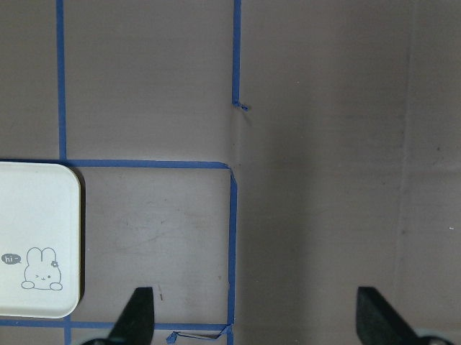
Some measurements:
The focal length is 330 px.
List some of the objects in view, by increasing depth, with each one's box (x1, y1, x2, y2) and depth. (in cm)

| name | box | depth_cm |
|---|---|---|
| blue tape | [232, 0, 249, 111] | 45.3 |
| blue tape | [55, 0, 67, 160] | 46.1 |
| white plastic tray | [0, 162, 80, 318] | 47.3 |
| blue tape | [228, 173, 238, 324] | 47.4 |
| blue tape | [0, 319, 64, 328] | 49.0 |
| blue tape | [63, 316, 72, 345] | 49.1 |
| blue tape | [71, 321, 226, 331] | 49.1 |

